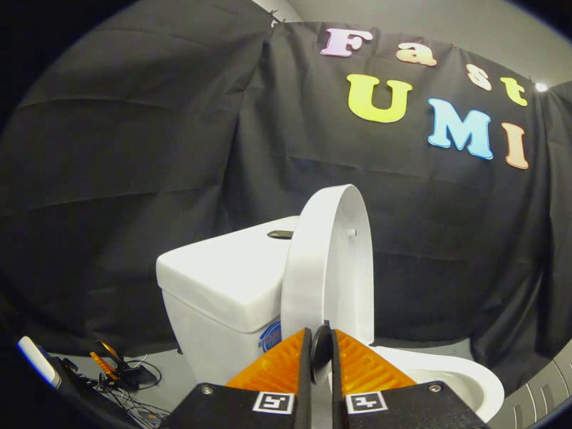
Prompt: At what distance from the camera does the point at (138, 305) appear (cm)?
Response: Approx. 70.1 cm

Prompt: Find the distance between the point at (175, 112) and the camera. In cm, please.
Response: Approx. 73.1 cm

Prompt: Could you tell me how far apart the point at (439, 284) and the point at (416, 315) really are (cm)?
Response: Approx. 20.2 cm

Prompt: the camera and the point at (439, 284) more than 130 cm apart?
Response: No

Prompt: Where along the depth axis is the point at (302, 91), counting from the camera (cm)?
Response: Approx. 96.5 cm

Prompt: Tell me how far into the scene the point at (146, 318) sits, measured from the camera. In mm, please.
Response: Approx. 724 mm

